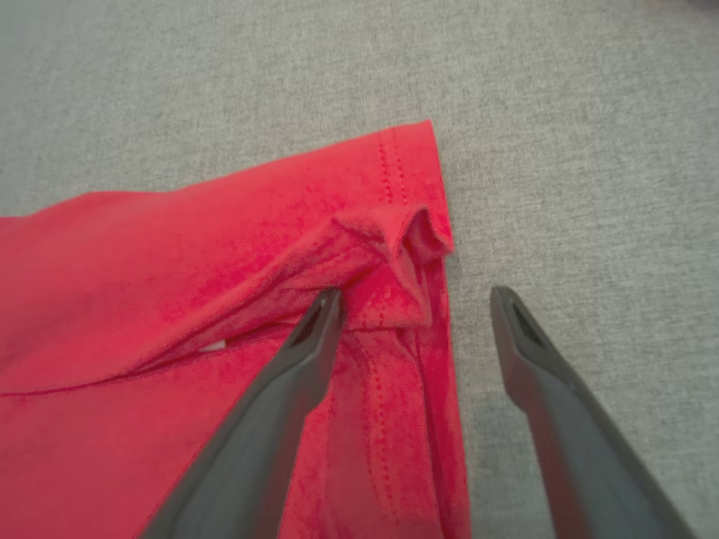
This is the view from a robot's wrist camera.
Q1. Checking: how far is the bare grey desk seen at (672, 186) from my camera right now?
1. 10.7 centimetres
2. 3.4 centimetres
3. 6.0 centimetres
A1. 1

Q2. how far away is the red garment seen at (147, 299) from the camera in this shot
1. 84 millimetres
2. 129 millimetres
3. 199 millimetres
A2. 2

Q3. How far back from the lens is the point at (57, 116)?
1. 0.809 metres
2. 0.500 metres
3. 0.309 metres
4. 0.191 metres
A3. 4

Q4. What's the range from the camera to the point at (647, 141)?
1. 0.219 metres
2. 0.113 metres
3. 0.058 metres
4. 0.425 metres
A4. 2

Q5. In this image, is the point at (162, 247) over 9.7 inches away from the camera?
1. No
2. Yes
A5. 1

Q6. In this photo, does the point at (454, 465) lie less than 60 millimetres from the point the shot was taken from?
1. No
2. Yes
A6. 1

